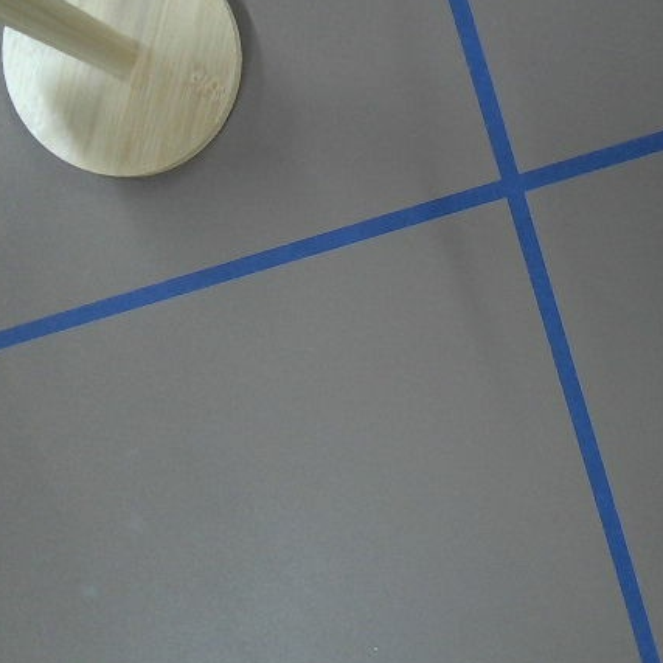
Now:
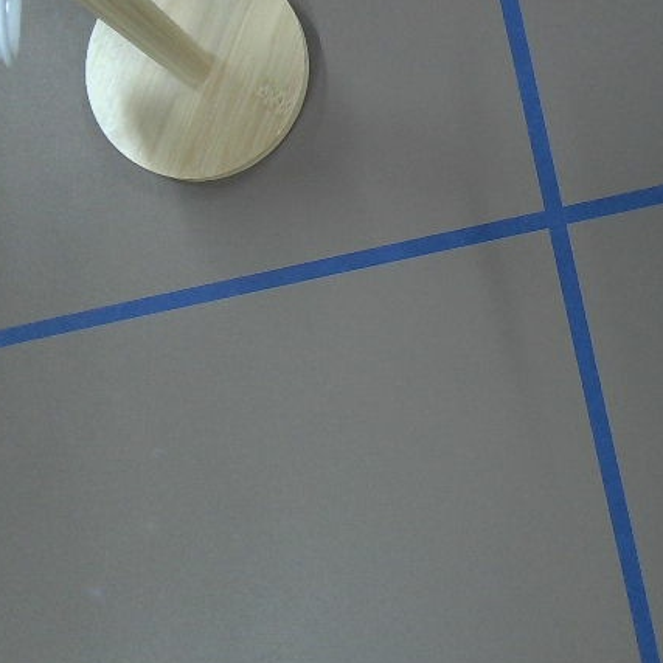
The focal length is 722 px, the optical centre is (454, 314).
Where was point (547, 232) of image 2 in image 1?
[505, 201]
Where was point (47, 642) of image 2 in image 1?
[50, 642]
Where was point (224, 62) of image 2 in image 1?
[150, 49]
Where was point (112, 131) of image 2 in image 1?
[41, 131]
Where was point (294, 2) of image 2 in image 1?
out of view
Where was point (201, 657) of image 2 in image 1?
[202, 643]
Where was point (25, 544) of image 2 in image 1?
[14, 553]
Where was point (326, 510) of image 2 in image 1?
[308, 495]
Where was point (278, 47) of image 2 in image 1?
[205, 27]
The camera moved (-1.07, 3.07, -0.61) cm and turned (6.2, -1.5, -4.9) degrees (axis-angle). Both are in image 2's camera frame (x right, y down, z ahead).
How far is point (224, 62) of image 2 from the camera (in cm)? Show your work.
Same point in image 1: (150, 49)
Lens distortion: small
Corrected for the turn = (150, 49) rotated by (-6.2, 1.5, 4.9) degrees = (201, 114)
Shift in y = 114 - 62 = 52 px
Pixels from centre = 114 - 314 = -200 px
Depth = (focal length * move down - pixels from centre * move ahead) / shift = (722 * 3.07 - (-200) * (-0.61)) / 52 = (2216.54 - 122) / 52 = 2094.54 / 52 = 40.3 cm
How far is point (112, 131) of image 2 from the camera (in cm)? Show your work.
Same point in image 1: (41, 131)
Lens distortion: small
Corrected for the turn = (41, 131) rotated by (-6.2, 1.5, 4.9) degrees = (88, 182)
Shift in y = 182 - 131 = 51 px
Pixels from centre = 182 - 314 = -132 px
Depth = (focal length * move down - pixels from centre * move ahead) / shift = (722 * 3.07 - (-132) * (-0.61)) / 51 = (2216.54 - 80.52) / 51 = 2136.02 / 51 = 41.9 cm
